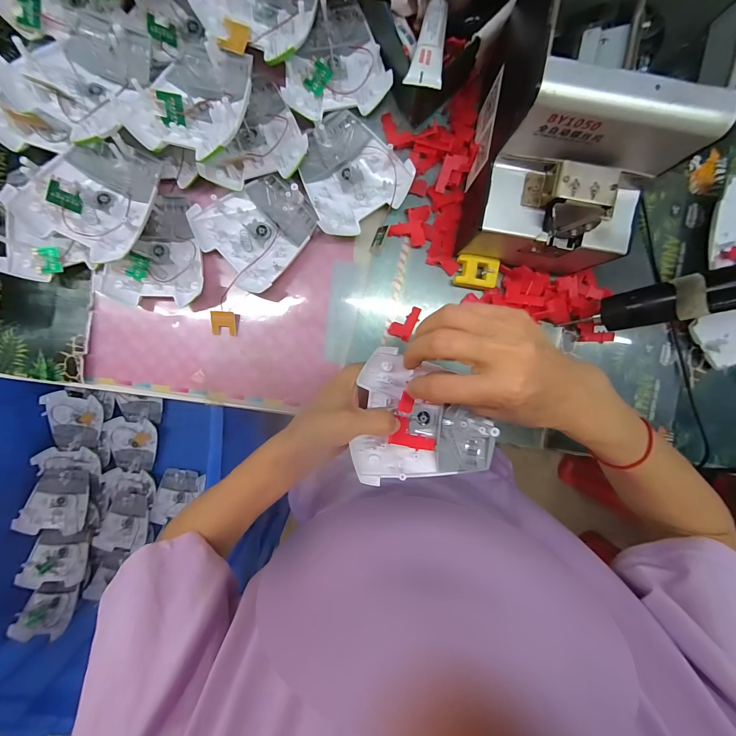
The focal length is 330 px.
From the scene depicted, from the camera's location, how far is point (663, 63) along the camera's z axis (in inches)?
9.55

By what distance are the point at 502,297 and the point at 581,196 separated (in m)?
0.108

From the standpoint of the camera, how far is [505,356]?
0.178 metres

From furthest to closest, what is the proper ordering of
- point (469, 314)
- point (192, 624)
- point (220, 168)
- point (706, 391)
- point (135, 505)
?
point (135, 505) > point (706, 391) > point (220, 168) > point (192, 624) > point (469, 314)

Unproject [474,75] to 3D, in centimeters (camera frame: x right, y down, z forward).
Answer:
(9.9, -27.2, 30.4)

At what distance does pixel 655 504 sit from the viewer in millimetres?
257

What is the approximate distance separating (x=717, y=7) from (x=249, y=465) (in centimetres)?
45.5

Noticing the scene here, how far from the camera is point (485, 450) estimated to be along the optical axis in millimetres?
256

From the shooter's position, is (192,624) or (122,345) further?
(122,345)

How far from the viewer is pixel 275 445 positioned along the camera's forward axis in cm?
26.7

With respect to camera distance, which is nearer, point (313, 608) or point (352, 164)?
point (313, 608)

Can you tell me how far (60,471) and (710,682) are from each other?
2.892ft

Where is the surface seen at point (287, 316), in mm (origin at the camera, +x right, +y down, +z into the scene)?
(-83, -53, 339)

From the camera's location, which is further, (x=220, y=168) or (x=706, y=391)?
(x=706, y=391)

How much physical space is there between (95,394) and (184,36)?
0.580 m

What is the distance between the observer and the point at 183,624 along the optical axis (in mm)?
230

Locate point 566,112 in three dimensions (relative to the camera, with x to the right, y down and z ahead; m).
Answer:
(0.123, -0.158, 0.202)

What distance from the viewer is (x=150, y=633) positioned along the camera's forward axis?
22.4cm

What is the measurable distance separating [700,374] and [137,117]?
59.2 cm

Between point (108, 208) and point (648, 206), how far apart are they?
1.733 ft

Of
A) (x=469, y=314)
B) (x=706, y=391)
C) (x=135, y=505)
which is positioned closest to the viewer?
(x=469, y=314)

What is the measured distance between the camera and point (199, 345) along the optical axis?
344 mm

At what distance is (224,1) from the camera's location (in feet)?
0.954
